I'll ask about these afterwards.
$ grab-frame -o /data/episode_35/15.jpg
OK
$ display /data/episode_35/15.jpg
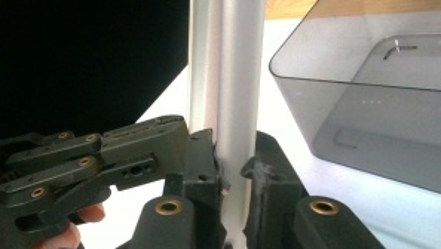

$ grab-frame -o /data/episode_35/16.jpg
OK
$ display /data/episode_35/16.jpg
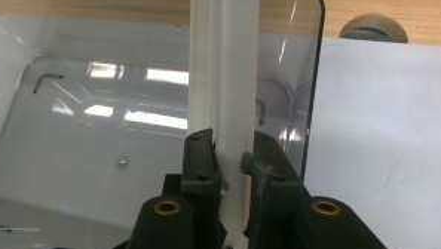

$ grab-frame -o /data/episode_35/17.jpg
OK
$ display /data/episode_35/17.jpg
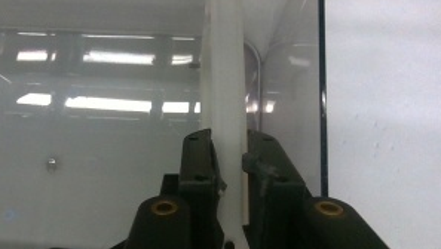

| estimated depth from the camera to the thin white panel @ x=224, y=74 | 9.6 cm |
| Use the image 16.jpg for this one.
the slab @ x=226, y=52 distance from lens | 8.5 cm |
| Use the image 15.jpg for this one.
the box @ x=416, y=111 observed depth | 18.1 cm |
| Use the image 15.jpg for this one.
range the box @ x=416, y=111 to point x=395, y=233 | 8.9 cm |
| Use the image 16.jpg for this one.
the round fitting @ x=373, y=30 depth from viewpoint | 26.7 cm |
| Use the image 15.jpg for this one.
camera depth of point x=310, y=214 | 7.2 cm |
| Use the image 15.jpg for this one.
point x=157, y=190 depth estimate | 36.1 cm |
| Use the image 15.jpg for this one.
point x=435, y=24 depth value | 33.5 cm |
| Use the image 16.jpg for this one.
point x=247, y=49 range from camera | 8.5 cm |
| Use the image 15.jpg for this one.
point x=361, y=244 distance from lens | 6.2 cm |
